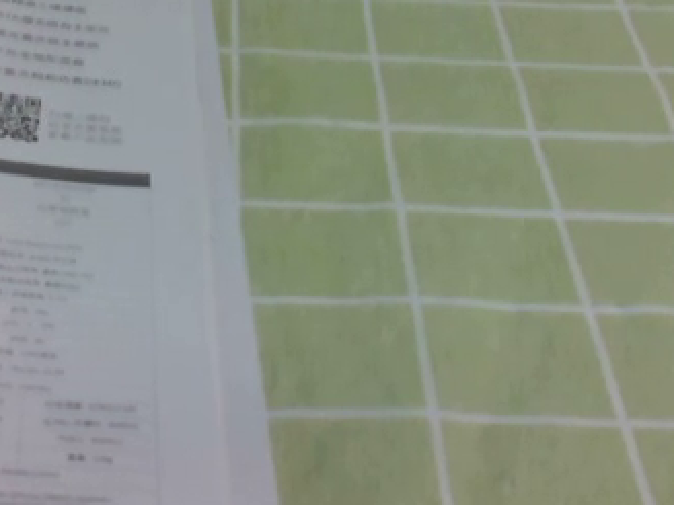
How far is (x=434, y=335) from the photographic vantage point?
0.341 metres

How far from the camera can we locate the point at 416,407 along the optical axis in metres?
0.323

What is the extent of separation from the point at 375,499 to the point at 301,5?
0.205 m

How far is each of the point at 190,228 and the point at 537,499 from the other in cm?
12.2

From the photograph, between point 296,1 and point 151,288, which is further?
point 296,1

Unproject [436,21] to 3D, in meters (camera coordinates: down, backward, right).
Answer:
(-0.083, -0.445, 0.035)

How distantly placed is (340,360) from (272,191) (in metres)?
0.066

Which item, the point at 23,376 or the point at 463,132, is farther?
the point at 463,132

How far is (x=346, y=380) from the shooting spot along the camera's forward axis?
32.6 centimetres

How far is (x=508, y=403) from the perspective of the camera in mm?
328

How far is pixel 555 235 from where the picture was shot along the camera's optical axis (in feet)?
1.231

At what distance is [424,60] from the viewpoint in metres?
0.428

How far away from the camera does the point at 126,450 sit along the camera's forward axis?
29.8 cm

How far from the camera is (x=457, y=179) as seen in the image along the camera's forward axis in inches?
15.23

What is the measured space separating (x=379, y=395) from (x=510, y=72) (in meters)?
0.153

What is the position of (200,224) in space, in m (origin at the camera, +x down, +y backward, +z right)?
(-0.008, -0.358, -0.039)

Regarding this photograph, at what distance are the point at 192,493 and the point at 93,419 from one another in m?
0.031

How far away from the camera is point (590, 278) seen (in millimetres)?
365

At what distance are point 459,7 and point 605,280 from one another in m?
0.136

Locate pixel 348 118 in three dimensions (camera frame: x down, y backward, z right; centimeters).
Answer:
(-4.3, -40.1, 0.4)
